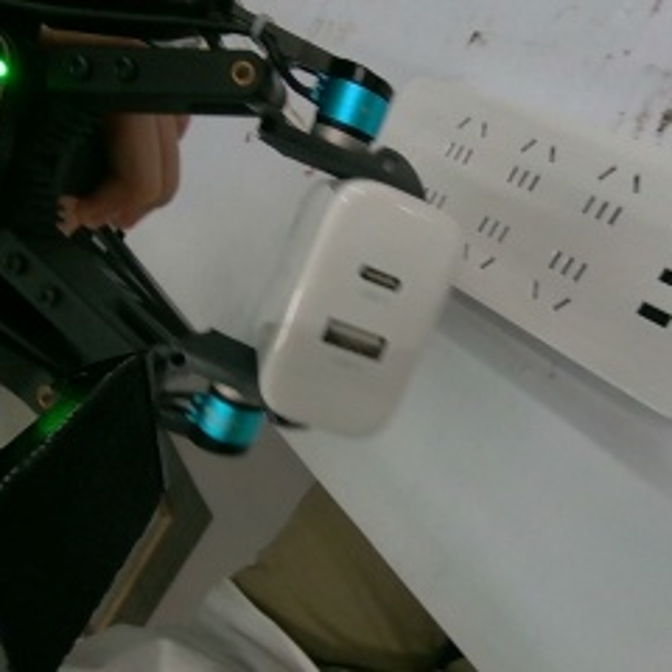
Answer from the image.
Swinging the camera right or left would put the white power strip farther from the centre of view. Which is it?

left

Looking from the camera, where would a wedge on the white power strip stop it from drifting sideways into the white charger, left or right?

left

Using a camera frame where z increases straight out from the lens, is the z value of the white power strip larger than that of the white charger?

yes

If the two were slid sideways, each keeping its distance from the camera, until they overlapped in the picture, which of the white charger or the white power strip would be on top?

the white charger

